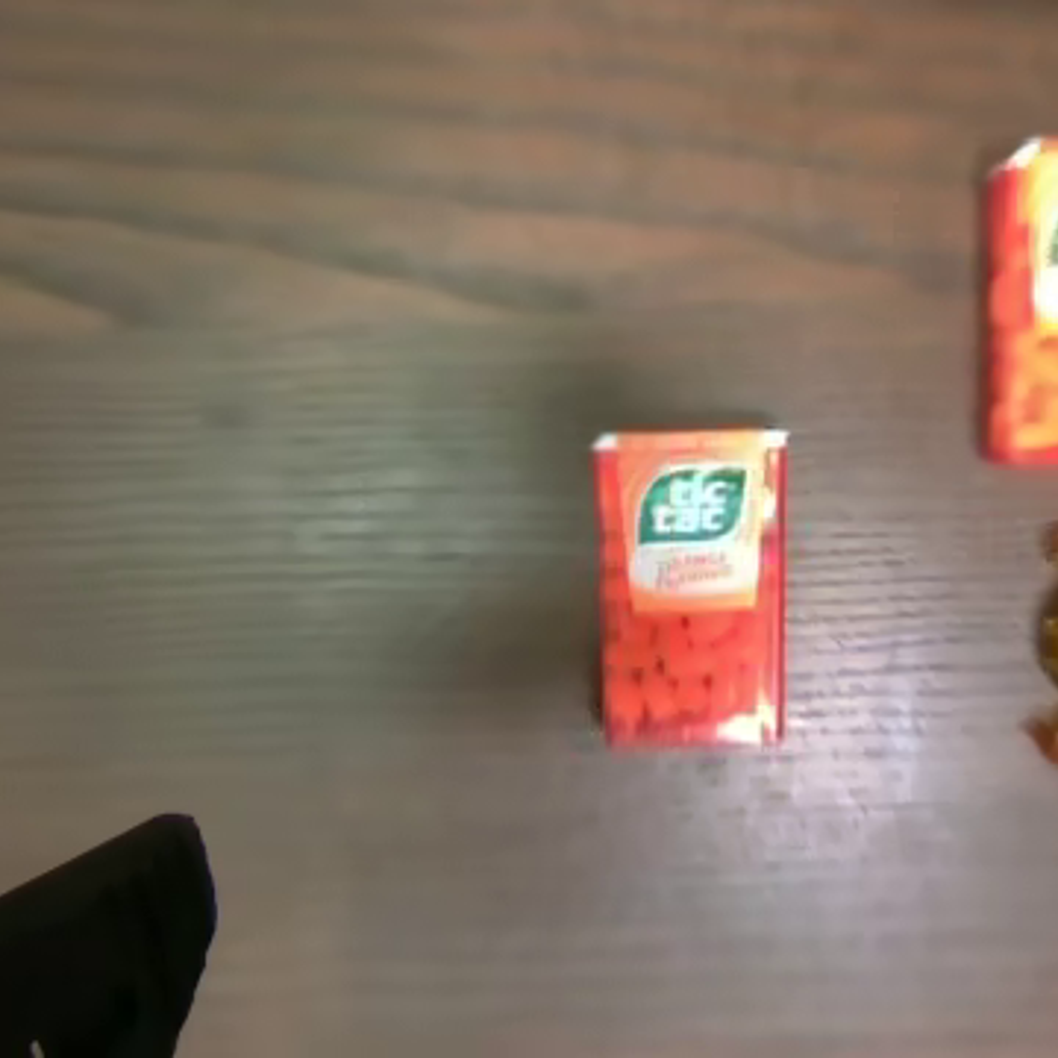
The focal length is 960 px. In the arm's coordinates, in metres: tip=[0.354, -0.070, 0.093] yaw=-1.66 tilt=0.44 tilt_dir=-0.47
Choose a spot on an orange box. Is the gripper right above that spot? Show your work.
Orange box: at (692, 589)
Where the gripper would land: (598, 683)
Offset right in the picture ~ 0.017 m
Offset up in the picture ~ 0.019 m
Picture right, in the arm's axes = (cos(yaw), sin(yaw)) = (cos(-1.66), sin(-1.66)) = (-0.089, -0.996)
Picture up, in the arm's axes = (-sin(yaw), cos(yaw)) = (0.996, -0.089)
Move = offset right * picture right + offset up * picture up = 0.017 * (-0.089, -0.996) + 0.019 * (0.996, -0.089) = (0.017, -0.019) m
New position = tip + move = (0.354, -0.070) + (0.017, -0.019) = (0.371, -0.089) m
Length of the move = sqrt(0.017**2 + (-0.019)**2) = 0.025 m
Lined up (within 0.02 m)? 0.025 >= 0.02, so no
